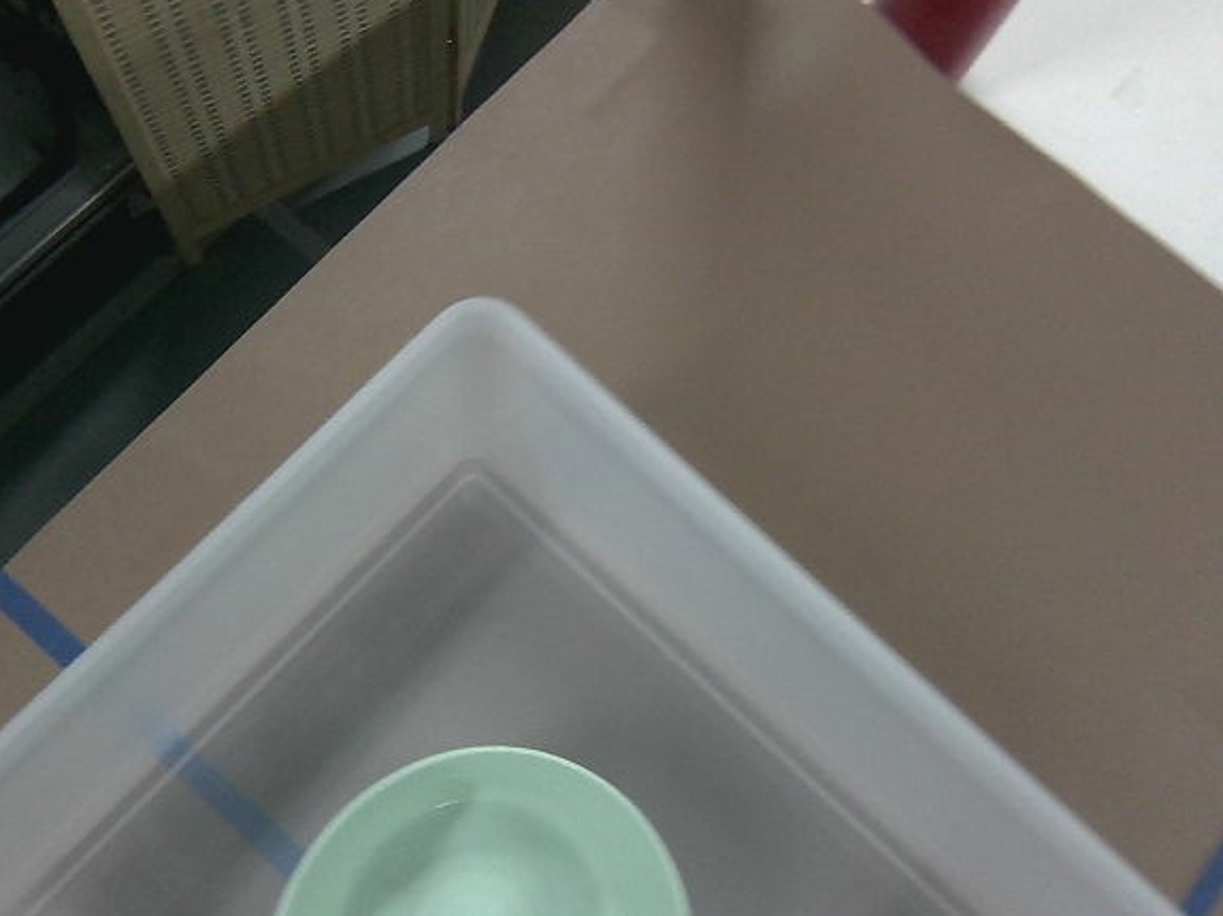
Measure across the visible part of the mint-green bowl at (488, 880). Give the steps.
Physical size ≈ 12.1 cm
Edge pixels: (292, 878), (678, 878)
Size in the image = 678 − 292 = 386 px
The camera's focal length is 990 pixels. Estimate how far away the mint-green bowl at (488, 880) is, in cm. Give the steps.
Depth = focal length × physical size ÷ size in the image = 990 × 12.1 ÷ 386 = 31.0 cm
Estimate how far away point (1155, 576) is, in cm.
36.8
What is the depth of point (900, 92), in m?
0.414
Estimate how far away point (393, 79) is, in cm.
114.5
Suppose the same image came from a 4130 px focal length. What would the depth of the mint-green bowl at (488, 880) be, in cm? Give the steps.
Depth = focal length × physical size ÷ size in the image = 4130 × 12.1 ÷ 386 = 129.5 cm
